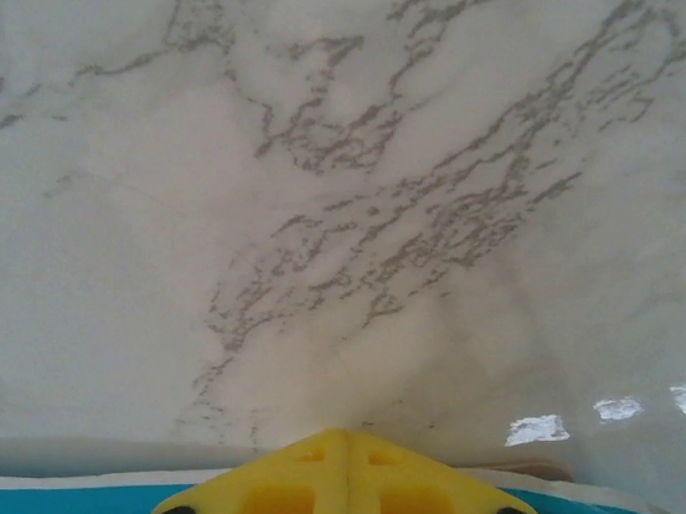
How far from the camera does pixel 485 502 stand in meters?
0.06

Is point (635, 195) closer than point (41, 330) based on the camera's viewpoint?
Yes

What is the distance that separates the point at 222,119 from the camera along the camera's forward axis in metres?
0.08

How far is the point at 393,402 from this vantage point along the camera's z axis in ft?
0.29

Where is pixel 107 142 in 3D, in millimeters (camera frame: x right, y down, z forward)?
(-40, -20, 83)

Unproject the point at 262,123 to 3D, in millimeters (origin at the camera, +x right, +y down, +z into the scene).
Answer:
(-12, -21, 76)

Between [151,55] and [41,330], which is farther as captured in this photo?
[41,330]

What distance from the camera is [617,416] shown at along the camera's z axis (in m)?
0.08

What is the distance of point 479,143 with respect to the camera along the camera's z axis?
69 millimetres

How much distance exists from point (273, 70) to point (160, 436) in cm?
8.0

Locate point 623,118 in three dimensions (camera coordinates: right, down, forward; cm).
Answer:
(3.7, -1.8, 6.4)

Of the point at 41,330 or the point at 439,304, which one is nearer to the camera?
the point at 439,304

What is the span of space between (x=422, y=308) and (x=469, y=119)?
0.03 metres

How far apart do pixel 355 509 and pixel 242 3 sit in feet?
0.23

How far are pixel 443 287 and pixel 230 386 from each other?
4.7 cm

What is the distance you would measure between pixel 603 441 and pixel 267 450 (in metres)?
0.06

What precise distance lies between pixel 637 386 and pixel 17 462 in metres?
0.14

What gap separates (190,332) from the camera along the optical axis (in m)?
0.09

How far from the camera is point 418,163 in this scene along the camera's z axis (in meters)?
0.07

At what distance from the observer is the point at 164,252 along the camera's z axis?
8.8 centimetres

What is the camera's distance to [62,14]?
0.254ft
